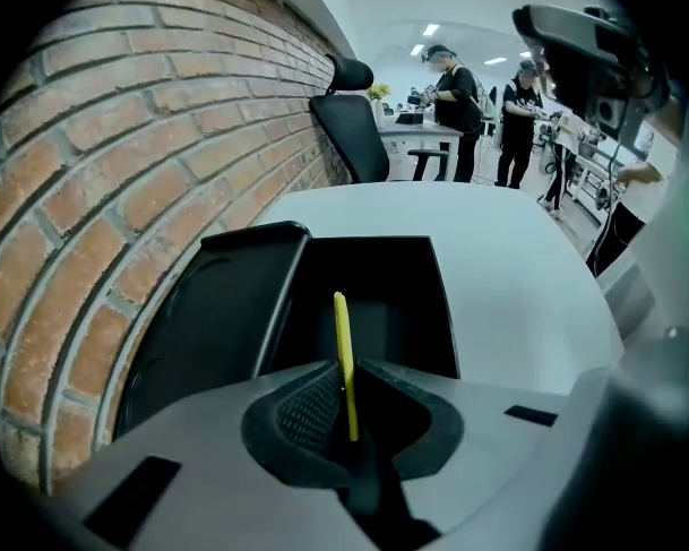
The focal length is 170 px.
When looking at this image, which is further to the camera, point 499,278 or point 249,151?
point 249,151

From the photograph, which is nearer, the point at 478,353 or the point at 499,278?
the point at 478,353

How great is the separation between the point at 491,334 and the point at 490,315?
0.027 m

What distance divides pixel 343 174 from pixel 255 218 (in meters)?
0.804

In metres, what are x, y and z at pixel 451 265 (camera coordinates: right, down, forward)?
(0.167, -0.016, 0.240)

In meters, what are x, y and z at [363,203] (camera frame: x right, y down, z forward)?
(0.042, -0.162, 0.363)

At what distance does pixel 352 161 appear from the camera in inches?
27.89

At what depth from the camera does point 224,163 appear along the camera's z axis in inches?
9.65

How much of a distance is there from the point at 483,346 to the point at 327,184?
799 millimetres

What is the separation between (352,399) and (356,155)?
0.914 metres

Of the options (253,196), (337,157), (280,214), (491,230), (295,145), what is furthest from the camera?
(337,157)

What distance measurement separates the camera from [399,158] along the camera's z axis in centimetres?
148.4

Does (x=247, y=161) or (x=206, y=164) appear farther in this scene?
(x=247, y=161)

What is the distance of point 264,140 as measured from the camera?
0.327m

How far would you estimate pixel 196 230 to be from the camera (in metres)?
0.217

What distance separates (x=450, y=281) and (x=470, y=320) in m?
0.063

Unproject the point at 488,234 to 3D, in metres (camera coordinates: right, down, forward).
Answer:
(0.278, -0.080, 0.269)

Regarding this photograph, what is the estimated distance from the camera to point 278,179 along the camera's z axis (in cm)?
40.4

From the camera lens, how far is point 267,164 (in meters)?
0.356

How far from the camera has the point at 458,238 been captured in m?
0.272

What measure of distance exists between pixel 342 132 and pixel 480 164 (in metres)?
1.736

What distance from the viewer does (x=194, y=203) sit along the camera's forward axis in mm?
206

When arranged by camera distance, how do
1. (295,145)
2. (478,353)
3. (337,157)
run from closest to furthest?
1. (478,353)
2. (295,145)
3. (337,157)
